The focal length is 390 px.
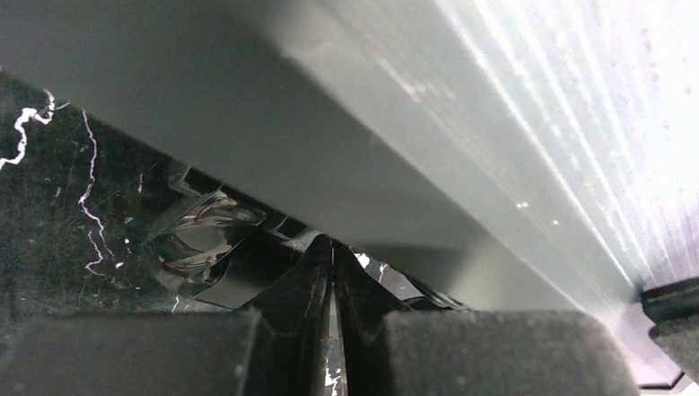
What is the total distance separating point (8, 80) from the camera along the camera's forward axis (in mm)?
91

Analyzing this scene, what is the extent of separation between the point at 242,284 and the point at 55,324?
0.320ft

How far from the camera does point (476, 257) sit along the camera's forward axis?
0.218 feet

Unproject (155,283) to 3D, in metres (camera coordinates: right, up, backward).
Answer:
(-0.068, -0.030, -0.133)

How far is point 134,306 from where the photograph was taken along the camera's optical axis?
13.2 cm

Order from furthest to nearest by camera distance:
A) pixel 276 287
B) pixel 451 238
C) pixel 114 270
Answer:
pixel 114 270
pixel 276 287
pixel 451 238

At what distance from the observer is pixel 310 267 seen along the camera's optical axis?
0.359 ft

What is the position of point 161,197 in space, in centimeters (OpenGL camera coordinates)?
(-6.0, 0.0, -12.2)

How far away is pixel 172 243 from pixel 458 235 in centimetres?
8.6

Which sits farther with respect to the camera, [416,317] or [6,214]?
[6,214]

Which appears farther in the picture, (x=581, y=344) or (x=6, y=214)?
(x=6, y=214)

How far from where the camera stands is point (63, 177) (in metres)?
0.105

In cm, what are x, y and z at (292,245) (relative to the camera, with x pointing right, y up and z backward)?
(-1.9, -1.6, -12.9)

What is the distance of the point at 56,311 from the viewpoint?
0.119 m

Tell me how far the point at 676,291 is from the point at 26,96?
6.12 inches

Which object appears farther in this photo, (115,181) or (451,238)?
(115,181)

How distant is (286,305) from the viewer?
8.3cm

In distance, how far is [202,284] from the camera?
124 millimetres

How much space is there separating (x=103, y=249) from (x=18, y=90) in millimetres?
50

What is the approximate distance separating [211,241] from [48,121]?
0.172 ft

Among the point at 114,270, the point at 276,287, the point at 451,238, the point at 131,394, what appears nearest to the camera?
the point at 131,394

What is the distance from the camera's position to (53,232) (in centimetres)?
10.9
